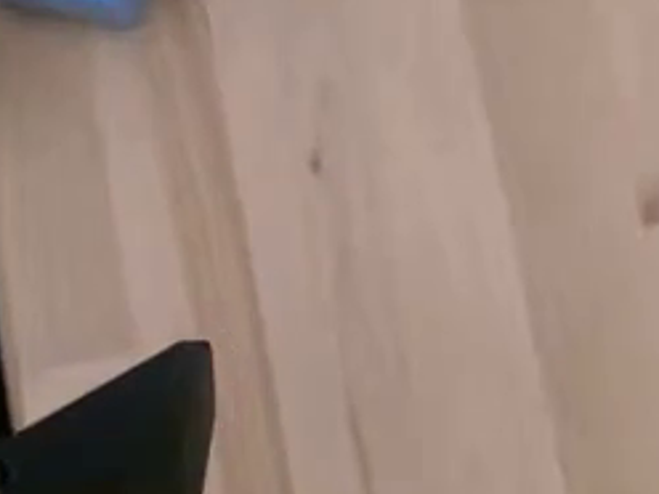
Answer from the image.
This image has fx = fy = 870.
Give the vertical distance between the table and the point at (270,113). About 0.0 cm
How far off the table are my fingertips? About 20.0 cm
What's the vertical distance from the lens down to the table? About 31.1 cm
